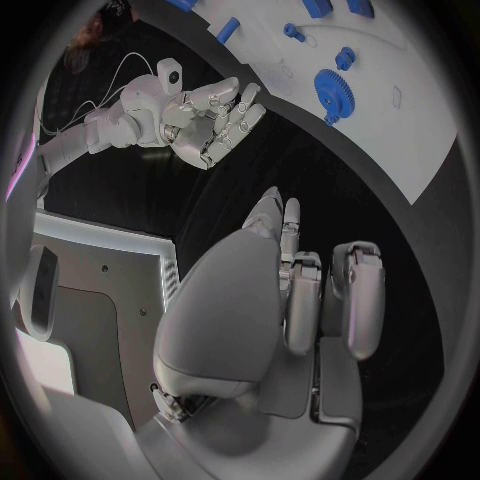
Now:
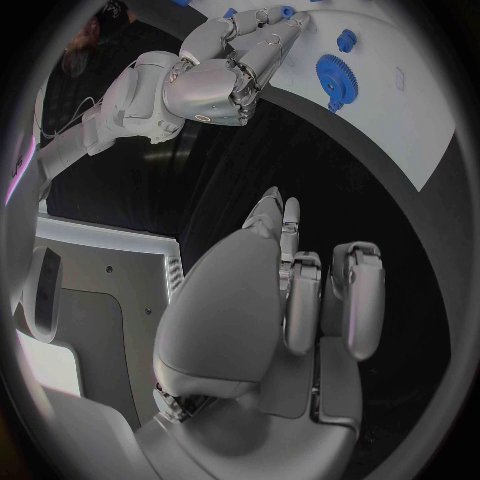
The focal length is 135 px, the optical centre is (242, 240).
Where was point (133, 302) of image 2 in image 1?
[128, 302]
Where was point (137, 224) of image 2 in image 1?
[133, 224]
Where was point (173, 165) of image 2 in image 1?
[171, 166]
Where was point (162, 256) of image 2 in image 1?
[158, 257]
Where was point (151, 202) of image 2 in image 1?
[148, 202]
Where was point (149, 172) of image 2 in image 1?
[147, 172]
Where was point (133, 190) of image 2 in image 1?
[130, 190]
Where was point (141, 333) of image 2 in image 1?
[136, 334]
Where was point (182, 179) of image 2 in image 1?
[179, 181]
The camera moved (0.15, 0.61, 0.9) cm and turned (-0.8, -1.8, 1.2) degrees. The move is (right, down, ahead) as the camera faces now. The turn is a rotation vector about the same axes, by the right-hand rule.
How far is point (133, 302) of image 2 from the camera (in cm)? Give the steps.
Same point in image 1: (128, 302)
Lens distortion: too large to triangulate
Estimated depth ≈ 95.5 cm
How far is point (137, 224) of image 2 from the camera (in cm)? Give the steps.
Same point in image 1: (133, 224)
Lens distortion: too large to triangulate
Estimated depth ≈ 123.6 cm
